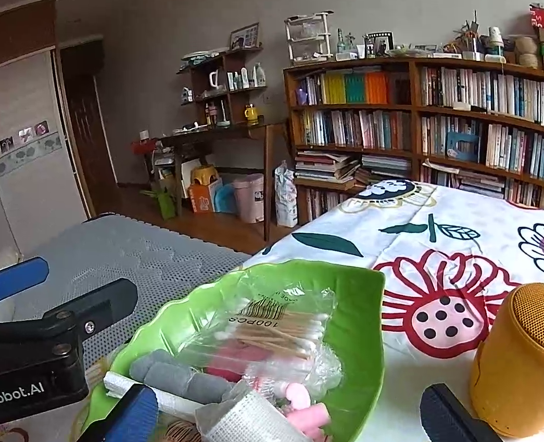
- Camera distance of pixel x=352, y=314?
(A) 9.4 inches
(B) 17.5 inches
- A
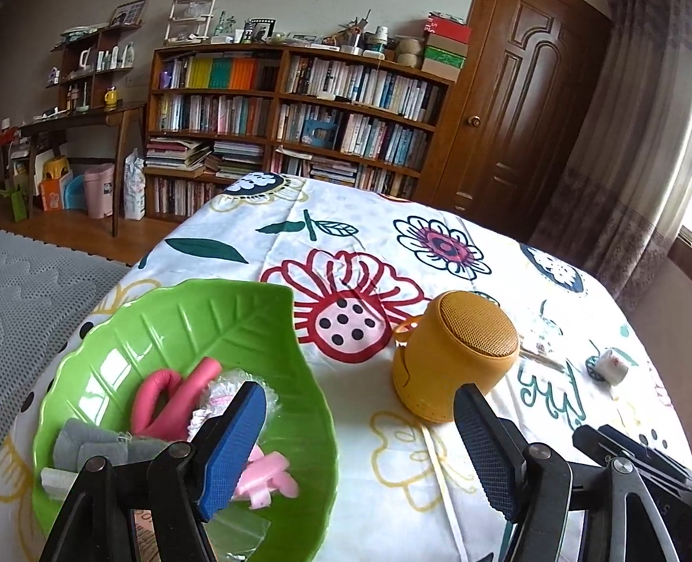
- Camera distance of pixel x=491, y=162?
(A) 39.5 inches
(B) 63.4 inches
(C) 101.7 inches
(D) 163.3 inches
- B
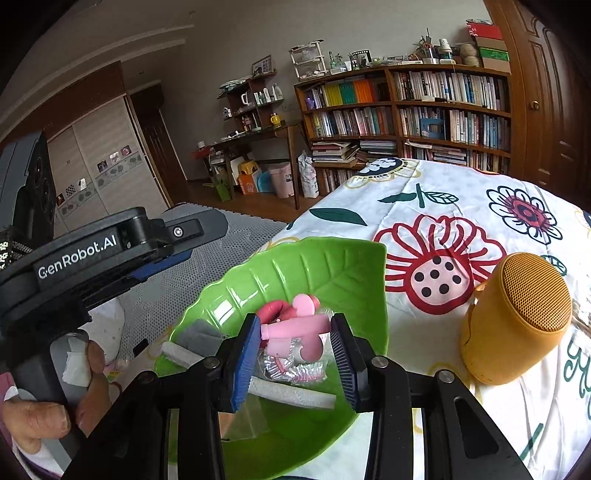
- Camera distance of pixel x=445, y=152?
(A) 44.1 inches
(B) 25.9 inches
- A
